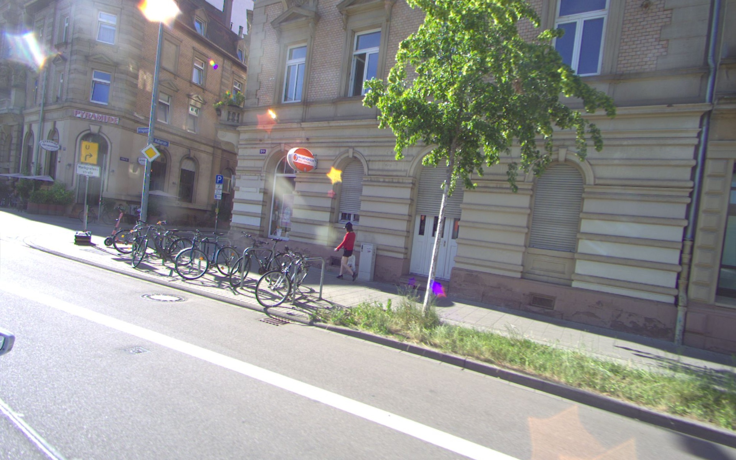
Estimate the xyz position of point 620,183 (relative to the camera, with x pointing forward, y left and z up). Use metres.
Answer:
(8.04, -5.33, 1.17)

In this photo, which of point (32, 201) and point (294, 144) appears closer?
point (294, 144)

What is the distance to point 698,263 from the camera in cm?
730

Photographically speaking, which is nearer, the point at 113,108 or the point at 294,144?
the point at 294,144

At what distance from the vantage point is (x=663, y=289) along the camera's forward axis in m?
7.61

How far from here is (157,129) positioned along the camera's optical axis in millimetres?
25234

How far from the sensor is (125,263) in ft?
30.9

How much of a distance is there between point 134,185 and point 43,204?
15.4 ft

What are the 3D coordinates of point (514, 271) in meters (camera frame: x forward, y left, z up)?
(9.11, -3.49, -0.71)

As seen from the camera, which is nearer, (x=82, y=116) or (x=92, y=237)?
(x=92, y=237)

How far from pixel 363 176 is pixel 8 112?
29.3m

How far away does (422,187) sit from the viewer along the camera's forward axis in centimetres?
1088

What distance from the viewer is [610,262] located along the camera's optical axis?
8.08m

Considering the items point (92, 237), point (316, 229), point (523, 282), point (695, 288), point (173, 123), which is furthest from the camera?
point (173, 123)

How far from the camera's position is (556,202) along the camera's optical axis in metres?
9.05

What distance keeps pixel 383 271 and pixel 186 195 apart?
23.0m

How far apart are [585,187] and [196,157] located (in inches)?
1073

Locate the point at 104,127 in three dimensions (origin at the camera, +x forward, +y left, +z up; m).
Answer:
(22.71, 15.95, 6.53)

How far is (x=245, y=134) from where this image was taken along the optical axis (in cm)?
1434

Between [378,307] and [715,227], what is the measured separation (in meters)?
6.56

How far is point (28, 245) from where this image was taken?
10415 millimetres

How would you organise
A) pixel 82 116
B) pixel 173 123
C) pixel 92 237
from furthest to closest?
pixel 173 123 > pixel 82 116 > pixel 92 237

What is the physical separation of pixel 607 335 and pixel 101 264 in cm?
1122
